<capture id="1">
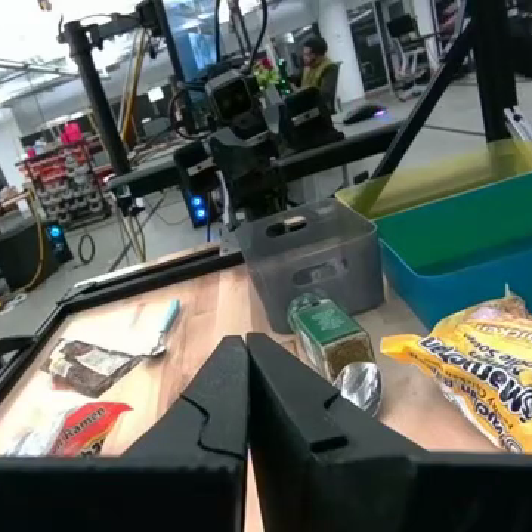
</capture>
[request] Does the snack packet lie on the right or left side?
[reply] Right.
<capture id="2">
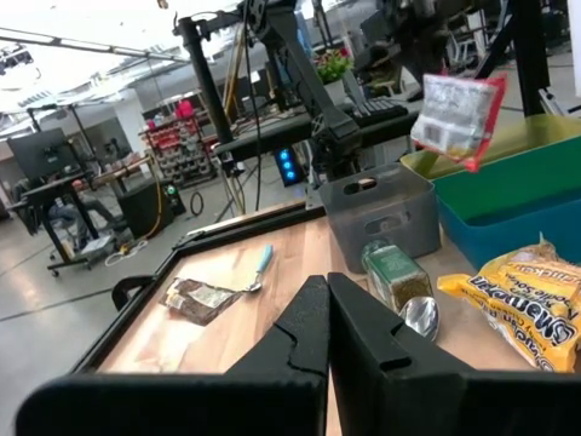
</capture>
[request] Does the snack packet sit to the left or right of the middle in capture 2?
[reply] Right.
